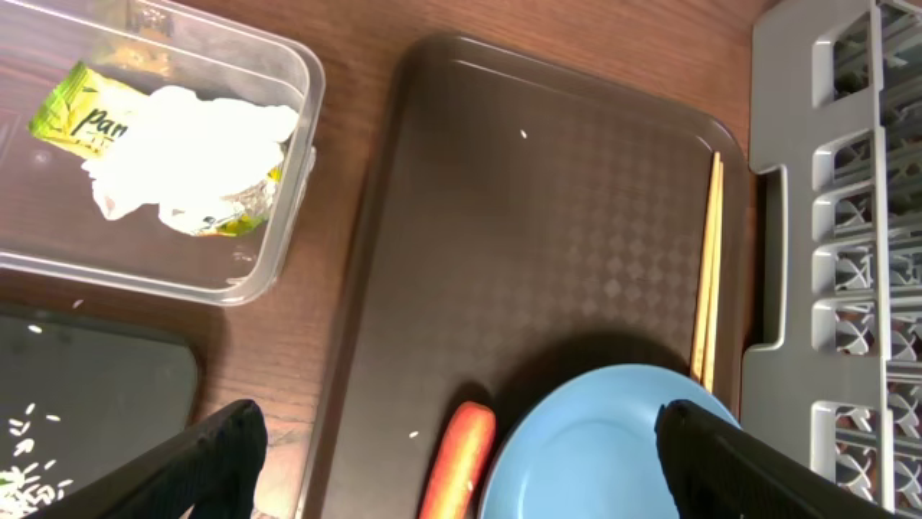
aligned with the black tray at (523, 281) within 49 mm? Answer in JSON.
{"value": false}
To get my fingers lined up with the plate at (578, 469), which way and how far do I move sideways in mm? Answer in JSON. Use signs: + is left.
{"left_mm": -80}
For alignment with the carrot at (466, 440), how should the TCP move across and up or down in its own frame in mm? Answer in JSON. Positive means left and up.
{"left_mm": -1, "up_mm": -152}
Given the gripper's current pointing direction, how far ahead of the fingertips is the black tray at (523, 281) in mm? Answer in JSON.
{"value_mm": 226}
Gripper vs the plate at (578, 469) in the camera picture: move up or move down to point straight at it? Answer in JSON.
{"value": "down"}
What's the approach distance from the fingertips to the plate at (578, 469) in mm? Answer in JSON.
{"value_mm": 157}
